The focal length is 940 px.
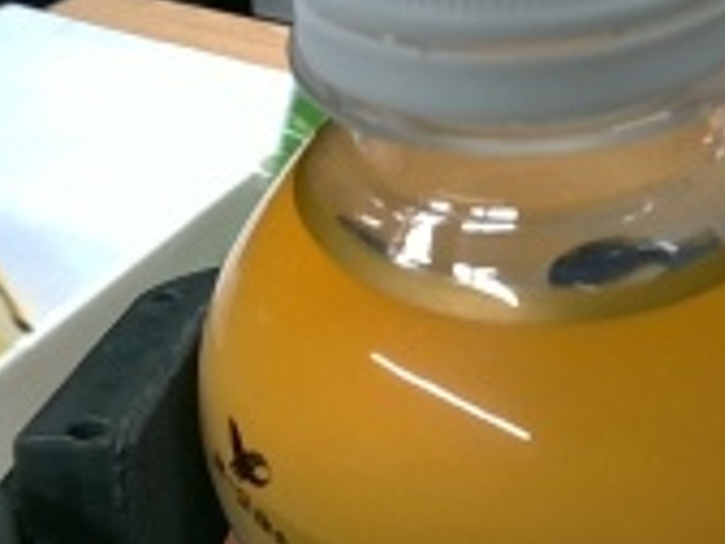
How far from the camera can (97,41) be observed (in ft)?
2.170

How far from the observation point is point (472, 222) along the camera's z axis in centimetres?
6.5

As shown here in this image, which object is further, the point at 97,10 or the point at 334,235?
the point at 97,10

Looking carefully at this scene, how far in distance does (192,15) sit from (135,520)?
0.683m

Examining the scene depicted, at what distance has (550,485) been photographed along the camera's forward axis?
6.2cm

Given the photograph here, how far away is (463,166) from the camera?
63mm

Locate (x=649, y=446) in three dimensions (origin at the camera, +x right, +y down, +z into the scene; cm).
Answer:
(1.9, 1.2, 6.2)

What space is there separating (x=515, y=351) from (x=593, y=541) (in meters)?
0.014

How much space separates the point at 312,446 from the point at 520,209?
0.023m

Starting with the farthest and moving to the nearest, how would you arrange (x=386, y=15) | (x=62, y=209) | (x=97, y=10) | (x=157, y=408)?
(x=97, y=10), (x=62, y=209), (x=157, y=408), (x=386, y=15)

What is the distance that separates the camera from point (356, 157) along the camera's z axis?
0.071 meters

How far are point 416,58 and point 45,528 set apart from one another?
0.046 m

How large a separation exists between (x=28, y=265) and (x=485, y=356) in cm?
42.9

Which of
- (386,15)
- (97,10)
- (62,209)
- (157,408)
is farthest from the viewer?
(97,10)

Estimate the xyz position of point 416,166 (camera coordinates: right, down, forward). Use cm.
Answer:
(0.4, -0.7, 6.6)

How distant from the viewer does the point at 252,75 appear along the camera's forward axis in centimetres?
59.3

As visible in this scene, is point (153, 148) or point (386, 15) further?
point (153, 148)

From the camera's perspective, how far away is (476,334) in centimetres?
6.5

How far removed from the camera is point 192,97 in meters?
0.580

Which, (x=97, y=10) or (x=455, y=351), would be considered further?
(x=97, y=10)

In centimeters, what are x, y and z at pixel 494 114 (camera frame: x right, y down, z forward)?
(0.8, -1.0, 5.8)

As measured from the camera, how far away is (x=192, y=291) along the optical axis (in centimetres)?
9.7
